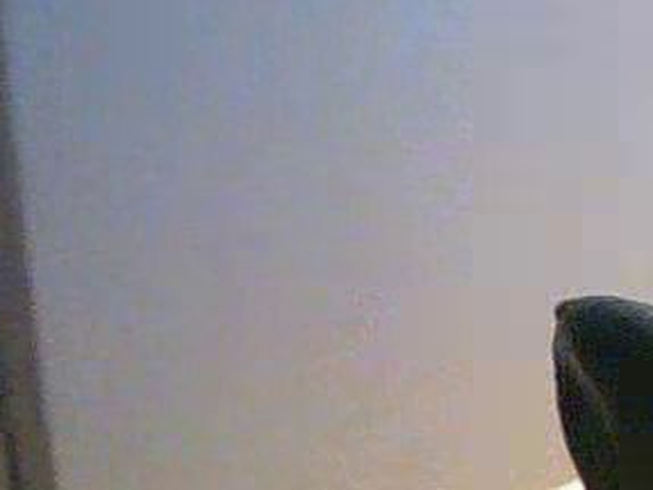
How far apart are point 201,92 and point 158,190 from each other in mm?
69

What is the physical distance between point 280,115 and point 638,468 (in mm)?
515

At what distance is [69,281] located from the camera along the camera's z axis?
1.897ft

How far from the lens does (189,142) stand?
57.0 centimetres

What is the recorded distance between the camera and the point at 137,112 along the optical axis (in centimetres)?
54.2

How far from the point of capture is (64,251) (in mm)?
566

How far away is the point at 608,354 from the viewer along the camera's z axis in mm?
98

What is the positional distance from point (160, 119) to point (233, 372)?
0.223 m

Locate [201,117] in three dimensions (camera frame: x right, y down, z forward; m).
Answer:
(-0.077, -0.078, 0.565)

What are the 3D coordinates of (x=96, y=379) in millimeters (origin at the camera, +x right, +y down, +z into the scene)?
(-160, 95, 629)

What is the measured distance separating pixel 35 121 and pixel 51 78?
2.7cm

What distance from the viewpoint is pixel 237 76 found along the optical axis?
56.2 cm

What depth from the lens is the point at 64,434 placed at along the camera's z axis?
0.641m

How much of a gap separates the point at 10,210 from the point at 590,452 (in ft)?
1.665

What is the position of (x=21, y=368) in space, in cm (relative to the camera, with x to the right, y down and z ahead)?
(-22.5, 9.2, 65.8)

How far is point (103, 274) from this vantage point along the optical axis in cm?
58.9

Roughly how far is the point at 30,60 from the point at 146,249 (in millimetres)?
152

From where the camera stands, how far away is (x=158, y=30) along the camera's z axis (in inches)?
20.54
